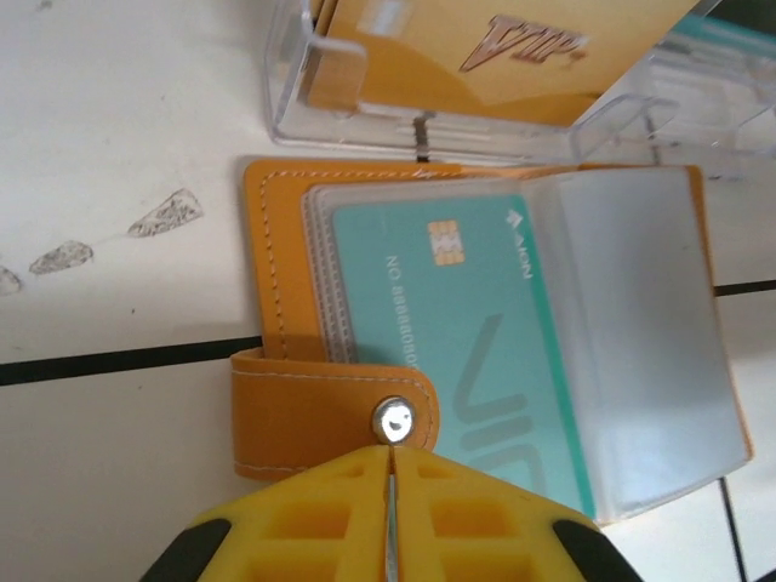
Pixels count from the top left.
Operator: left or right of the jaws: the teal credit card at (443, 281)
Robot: right
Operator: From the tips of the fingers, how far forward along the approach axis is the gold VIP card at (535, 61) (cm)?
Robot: 6.4 cm
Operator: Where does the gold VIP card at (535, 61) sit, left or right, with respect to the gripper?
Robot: right
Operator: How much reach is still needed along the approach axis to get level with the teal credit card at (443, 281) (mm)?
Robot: 36 mm
